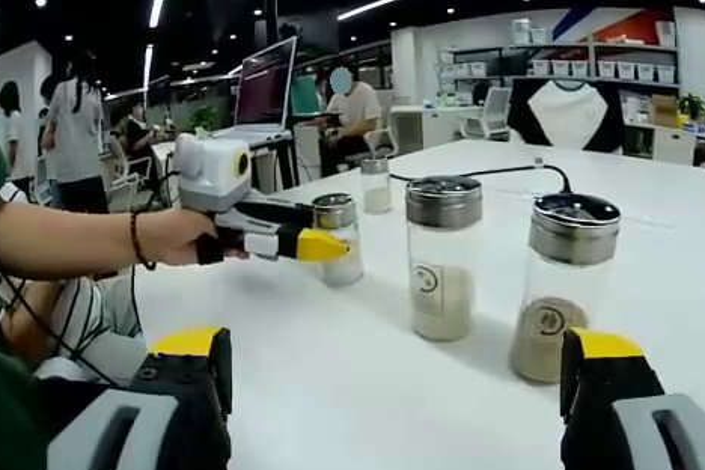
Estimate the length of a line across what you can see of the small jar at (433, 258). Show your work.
True span ≈ 4.6 cm
Endpoints: (408, 258), (475, 258)
Apparent span = 475 - 408 = 67 px
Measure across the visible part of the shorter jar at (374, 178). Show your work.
True span ≈ 8.8 cm
Endpoints: (373, 157), (378, 212)
Apparent span = √((378 - 373)² + (212 - 157)²) = 55 px
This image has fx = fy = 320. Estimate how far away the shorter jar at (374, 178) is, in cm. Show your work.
Depth = focal length · true span / apparent span = 320 · 8.8 / 55 = 51.2 cm
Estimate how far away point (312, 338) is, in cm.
23.9
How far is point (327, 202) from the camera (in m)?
0.302
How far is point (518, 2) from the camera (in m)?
4.583
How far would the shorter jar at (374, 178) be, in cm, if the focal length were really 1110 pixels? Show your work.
Depth = focal length · true span / apparent span = 1110 · 8.8 / 55 = 177.6 cm
